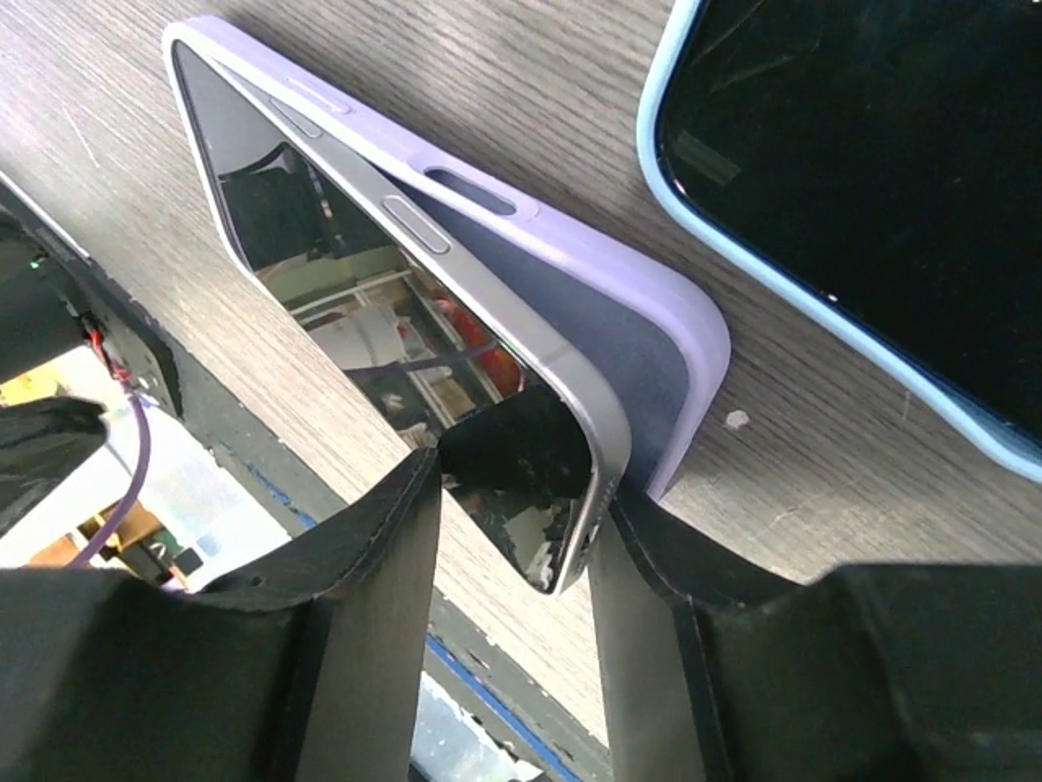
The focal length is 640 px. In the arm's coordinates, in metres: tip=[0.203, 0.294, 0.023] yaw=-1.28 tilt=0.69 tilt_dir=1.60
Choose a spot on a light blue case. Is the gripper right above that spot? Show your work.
Light blue case: pixel (1015, 452)
Going straight down, the gripper lands at: (511, 467)
Error right in the picture ~ 0.078 m
Error up in the picture ~ 0.056 m
Picture right, in the arm's axes = (cos(yaw), sin(yaw)) = (cos(-1.28), sin(-1.28)) = (0.287, -0.958)
Picture up, in the arm's axes = (-sin(yaw), cos(yaw)) = (0.958, 0.287)
Move = error right * picture right + error up * picture up = 0.078 * (0.287, -0.958) + 0.056 * (0.958, 0.287) = (0.076, -0.059) m
Goal = tip + move = (0.203, 0.294) + (0.076, -0.059) = (0.279, 0.235) m
Length of the move = sqrt(0.076**2 + (-0.059)**2) = 0.096 m
Lined up (within 0.02 m)? 0.096 >= 0.02, so no
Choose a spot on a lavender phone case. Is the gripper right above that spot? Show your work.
Lavender phone case: pixel (642, 321)
Going straight down, the gripper lands at: (511, 467)
Error right in the picture ~ 0.027 m
Error up in the picture ~ 0.053 m
Picture right, in the arm's axes = (cos(yaw), sin(yaw)) = (cos(-1.28), sin(-1.28)) = (0.287, -0.958)
Picture up, in the arm's axes = (-sin(yaw), cos(yaw)) = (0.958, 0.287)
Move = error right * picture right + error up * picture up = 0.027 * (0.287, -0.958) + 0.053 * (0.958, 0.287) = (0.059, -0.011) m
Goal = tip + move = (0.203, 0.294) + (0.059, -0.011) = (0.262, 0.283) m
Length of the move = sqrt(0.059**2 + (-0.011)**2) = 0.060 m
Lined up (within 0.02 m)? 0.060 >= 0.02, so no
